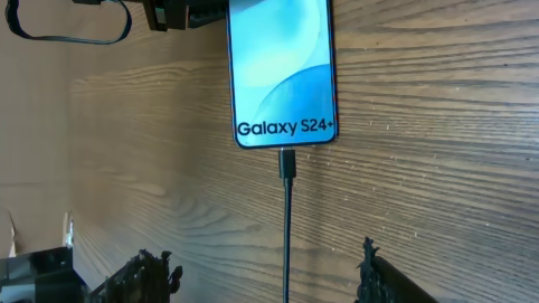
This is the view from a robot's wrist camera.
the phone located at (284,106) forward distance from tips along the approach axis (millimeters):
190
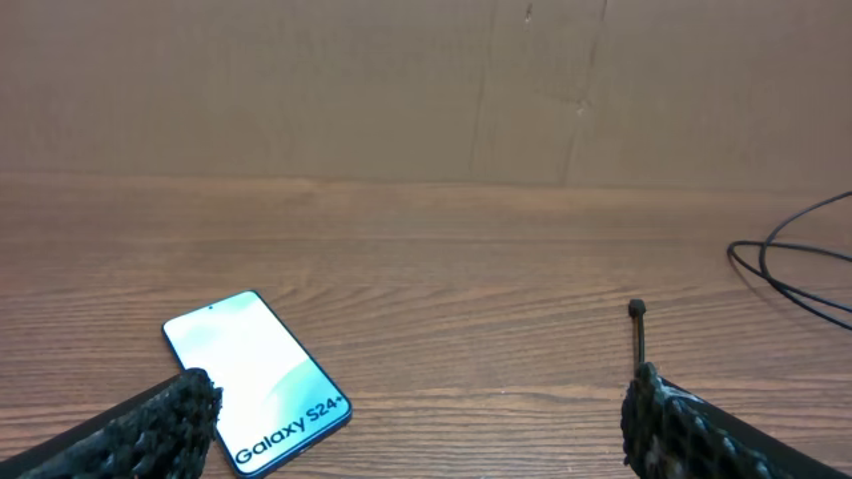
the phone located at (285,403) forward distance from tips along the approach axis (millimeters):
132
